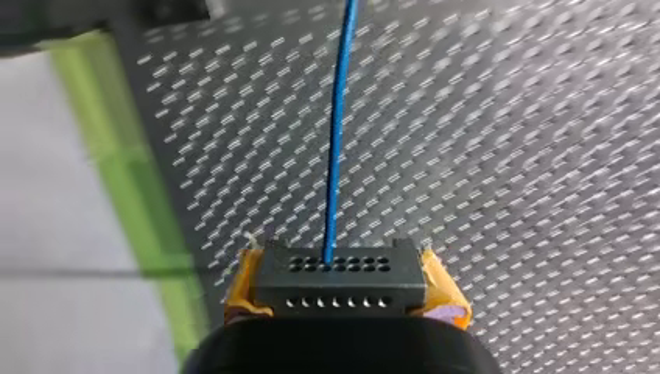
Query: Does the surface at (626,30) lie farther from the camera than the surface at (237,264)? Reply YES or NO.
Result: NO
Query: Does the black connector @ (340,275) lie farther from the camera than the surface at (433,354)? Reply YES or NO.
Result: YES
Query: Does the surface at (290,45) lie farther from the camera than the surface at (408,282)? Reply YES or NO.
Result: YES
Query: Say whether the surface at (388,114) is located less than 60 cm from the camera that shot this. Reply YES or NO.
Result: YES
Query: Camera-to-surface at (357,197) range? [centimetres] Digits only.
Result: 37.6
